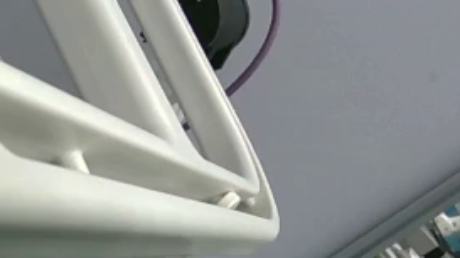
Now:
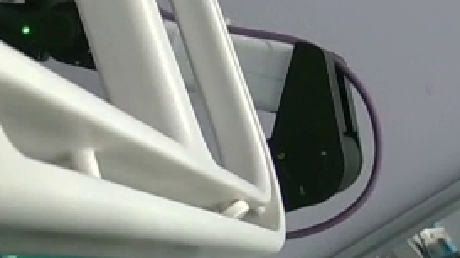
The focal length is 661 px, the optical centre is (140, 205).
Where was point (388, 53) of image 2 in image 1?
[390, 40]
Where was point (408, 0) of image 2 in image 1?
out of view
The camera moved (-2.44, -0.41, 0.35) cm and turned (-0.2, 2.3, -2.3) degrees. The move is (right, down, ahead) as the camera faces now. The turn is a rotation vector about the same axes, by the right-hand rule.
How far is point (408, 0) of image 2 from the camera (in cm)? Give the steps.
Match in image 1: out of view, so can't triangulate
Estimated depth ~ 74.9 cm
